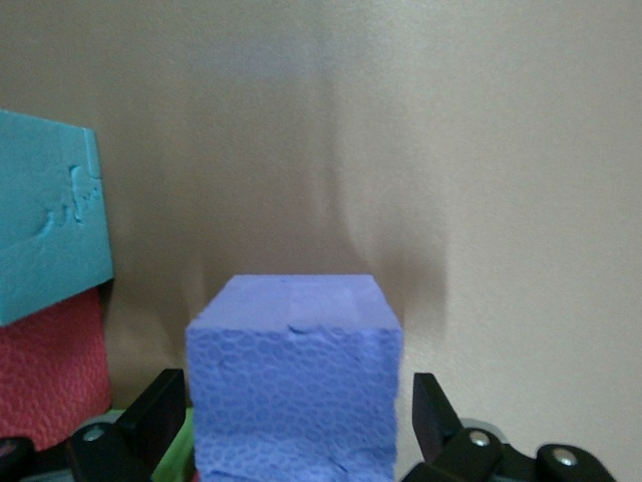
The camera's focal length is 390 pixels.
[request] left/right distance from the fingertips to the light blue block at (54, 241)
I need it in metres. Positive means right.
[reply] -0.08
[request] Would lining up on the red block at (54, 381) mean heading right? Return a boolean.
[reply] false
[request] Per the end effector's camera, does it need to go up or down to point at the light blue block at (54, 241)?
[reply] up
[request] How far away does the light blue block at (54, 241) sit from the point where this was shot in metres?
[reply] 0.13
